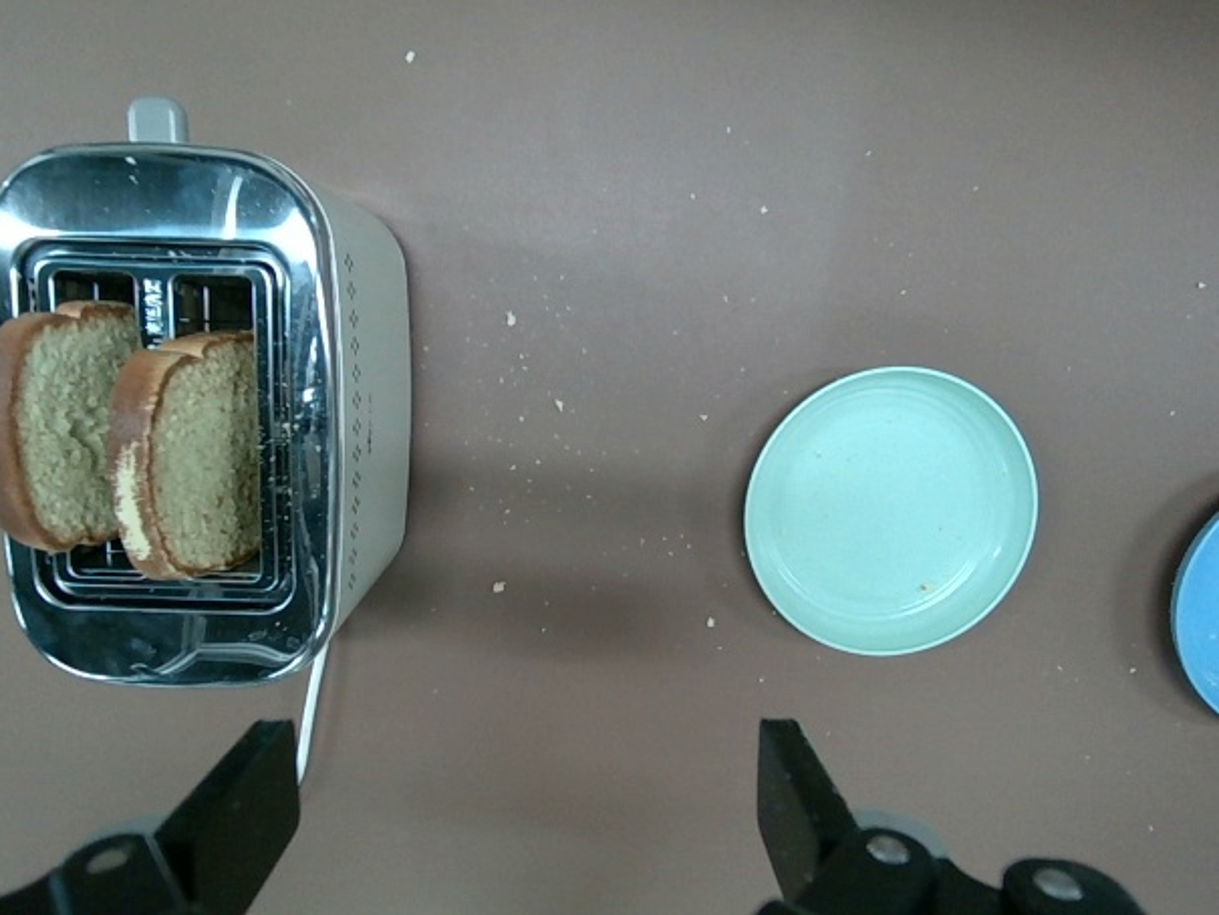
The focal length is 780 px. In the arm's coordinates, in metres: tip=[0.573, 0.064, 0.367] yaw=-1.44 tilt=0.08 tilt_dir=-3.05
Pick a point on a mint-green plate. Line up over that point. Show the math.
Mint-green plate: at (893, 496)
Going straight down, the gripper lands at: (567, 438)
Error right in the image ≈ 0.225 m
Error up in the image ≈ -0.045 m
Image right, in the arm's axes = (cos(yaw), sin(yaw)) = (cos(-1.44), sin(-1.44)) = (0.130, -0.991)
Image up, in the arm's axes = (-sin(yaw), cos(yaw)) = (0.991, 0.130)
Move = error right · image right + error up · image up = 0.225 · (0.130, -0.991) + (-0.045) · (0.991, 0.130) = (-0.015, -0.229) m
Goal = tip + move = (0.573, 0.064) + (-0.015, -0.229) = (0.558, -0.165) m
Distance to move = √((-0.015)² + (-0.229)²) = 0.229 m
Lined up before moving (within 0.02 m)? 0.229 ≥ 0.02, so no
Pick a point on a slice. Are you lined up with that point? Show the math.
Slice: at (182, 436)
Going straight down, the gripper lands at: (567, 438)
Error right in the image ≈ -0.153 m
Error up in the image ≈ 0.039 m
Image right, in the arm's axes = (cos(yaw), sin(yaw)) = (cos(-1.44), sin(-1.44)) = (0.130, -0.991)
Image up, in the arm's axes = (-sin(yaw), cos(yaw)) = (0.991, 0.130)
Move = error right · image right + error up · image up = -0.153 · (0.130, -0.991) + 0.039 · (0.991, 0.130) = (0.019, 0.157) m
Goal = tip + move = (0.573, 0.064) + (0.019, 0.157) = (0.592, 0.221) m
Distance to move = √(0.019² + 0.157²) = 0.158 m
Lined up (within 0.02 m)? 0.158 ≥ 0.02, so no
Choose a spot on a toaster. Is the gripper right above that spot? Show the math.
Toaster: at (204, 238)
Going straight down, the gripper lands at: (567, 438)
Error right in the image ≈ -0.148 m
Error up in the image ≈ 0.121 m
Image right, in the arm's axes = (cos(yaw), sin(yaw)) = (cos(-1.44), sin(-1.44)) = (0.130, -0.991)
Image up, in the arm's axes = (-sin(yaw), cos(yaw)) = (0.991, 0.130)
Move = error right · image right + error up · image up = -0.148 · (0.130, -0.991) + 0.121 · (0.991, 0.130) = (0.101, 0.162) m
Goal = tip + move = (0.573, 0.064) + (0.101, 0.162) = (0.674, 0.226) m
Distance to move = √(0.101² + 0.162²) = 0.191 m
Lined up (within 0.02 m)? 0.191 ≥ 0.02, so no
